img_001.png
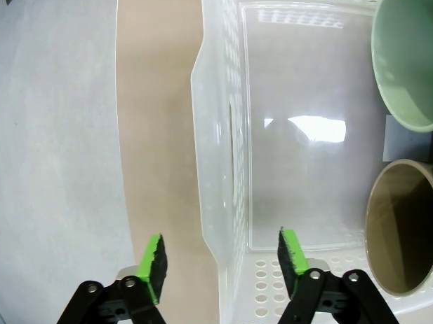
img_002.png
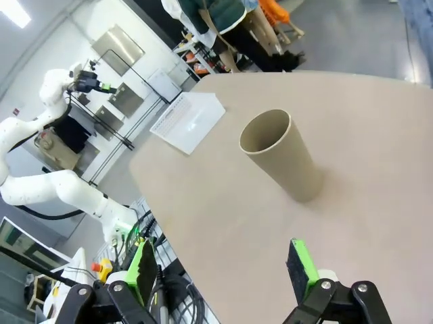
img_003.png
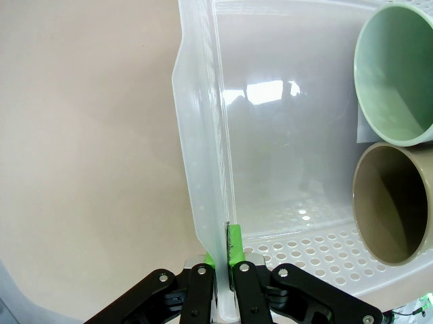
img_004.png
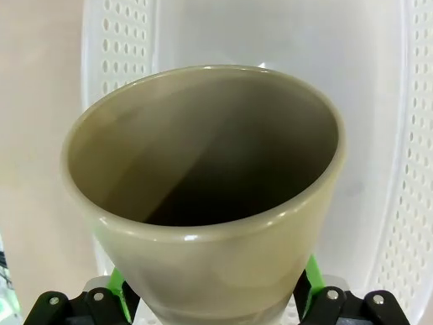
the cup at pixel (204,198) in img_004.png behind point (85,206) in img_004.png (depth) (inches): 3
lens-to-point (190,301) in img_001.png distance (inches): 9
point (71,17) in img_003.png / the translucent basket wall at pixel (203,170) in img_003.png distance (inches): 8
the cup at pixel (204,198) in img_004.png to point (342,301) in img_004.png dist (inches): 3
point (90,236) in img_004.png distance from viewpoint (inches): 10
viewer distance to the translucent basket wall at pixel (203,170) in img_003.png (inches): 4
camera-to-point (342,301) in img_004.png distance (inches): 3
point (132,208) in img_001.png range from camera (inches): 8
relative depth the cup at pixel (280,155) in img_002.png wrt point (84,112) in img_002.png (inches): -126
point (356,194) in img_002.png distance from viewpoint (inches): 14
